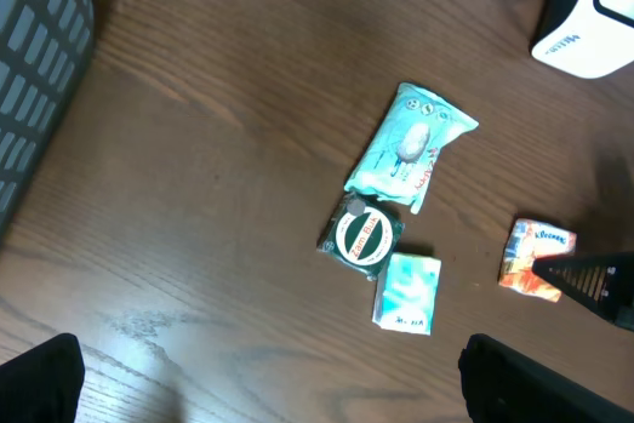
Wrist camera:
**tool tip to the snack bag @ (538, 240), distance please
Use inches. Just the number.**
16.5

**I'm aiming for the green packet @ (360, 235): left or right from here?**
right

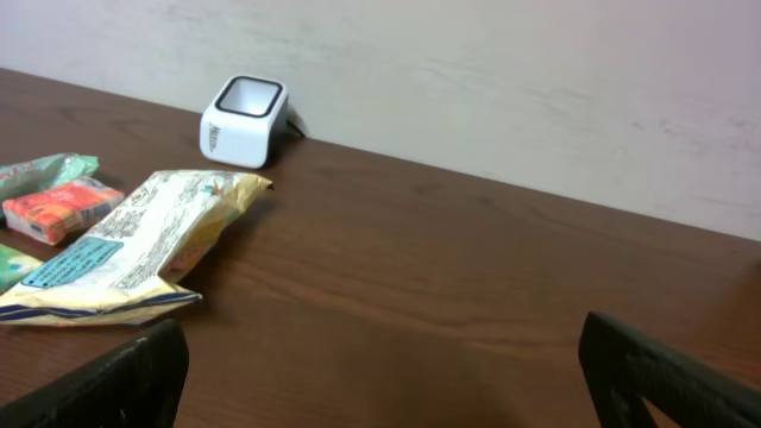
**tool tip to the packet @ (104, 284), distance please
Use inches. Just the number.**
9.1

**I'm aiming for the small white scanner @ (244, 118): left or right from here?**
left

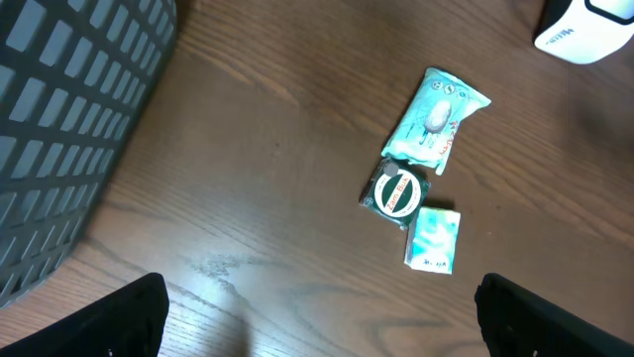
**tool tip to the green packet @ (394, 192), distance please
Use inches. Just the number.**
11.7

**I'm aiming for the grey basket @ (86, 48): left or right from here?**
left

